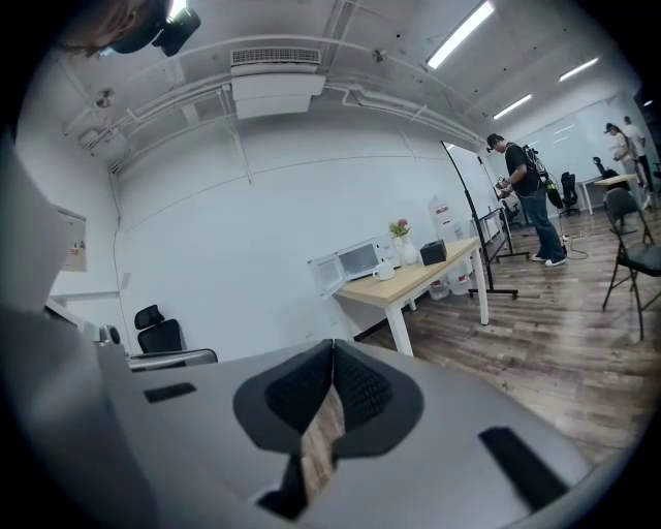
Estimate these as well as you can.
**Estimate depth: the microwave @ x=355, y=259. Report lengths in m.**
1.200m or so.

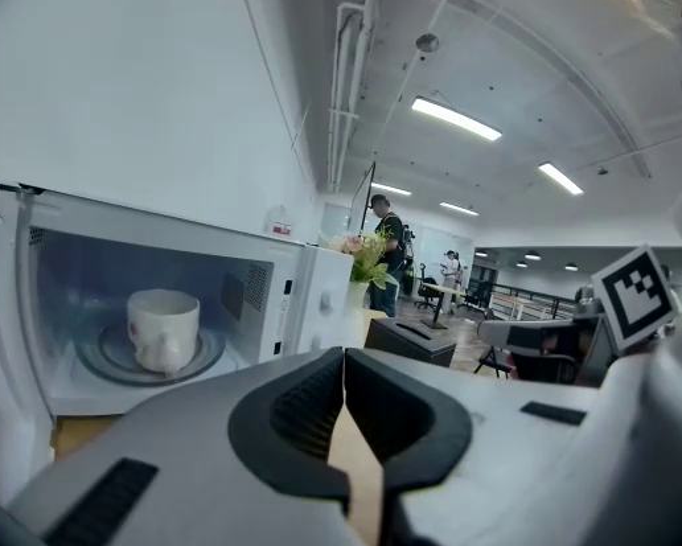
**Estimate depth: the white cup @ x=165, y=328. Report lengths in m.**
0.193m or so.

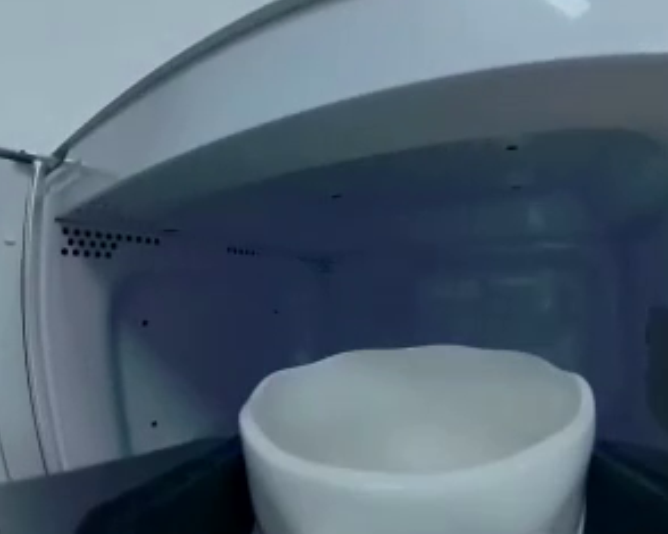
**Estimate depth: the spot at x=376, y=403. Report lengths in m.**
0.097m or so.

